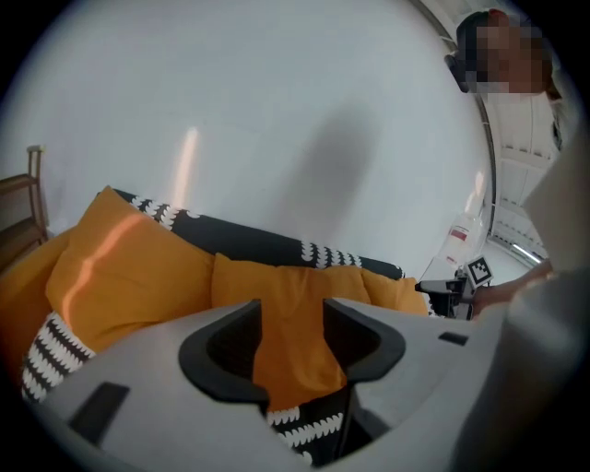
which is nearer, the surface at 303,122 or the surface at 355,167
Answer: The surface at 303,122
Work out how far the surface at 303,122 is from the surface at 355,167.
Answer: 24.3 cm
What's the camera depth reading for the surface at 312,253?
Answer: 48.7 cm
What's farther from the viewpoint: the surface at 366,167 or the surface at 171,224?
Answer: The surface at 366,167
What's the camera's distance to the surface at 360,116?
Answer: 39.4 cm
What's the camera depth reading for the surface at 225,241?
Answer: 37.0 cm
